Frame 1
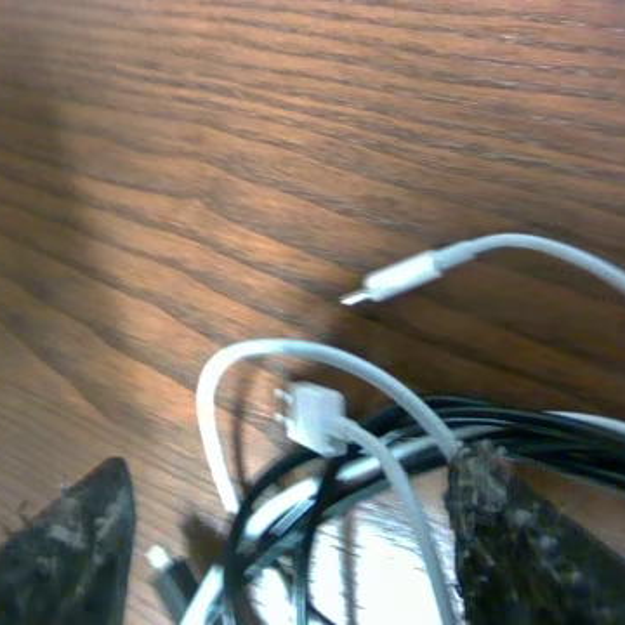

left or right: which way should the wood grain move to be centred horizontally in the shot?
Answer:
right
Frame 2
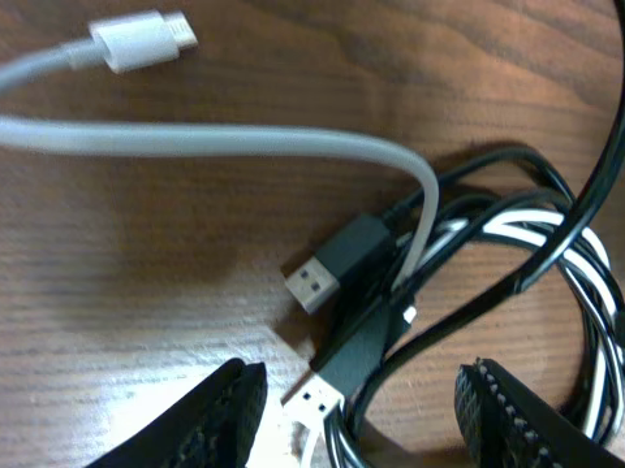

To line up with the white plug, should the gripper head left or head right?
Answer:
left
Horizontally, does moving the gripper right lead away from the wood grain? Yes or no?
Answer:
yes
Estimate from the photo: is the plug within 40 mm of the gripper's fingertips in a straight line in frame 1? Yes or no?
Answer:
no
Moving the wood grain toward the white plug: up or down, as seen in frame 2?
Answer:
up
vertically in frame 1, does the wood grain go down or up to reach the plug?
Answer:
down
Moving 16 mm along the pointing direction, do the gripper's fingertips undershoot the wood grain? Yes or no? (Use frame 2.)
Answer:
yes
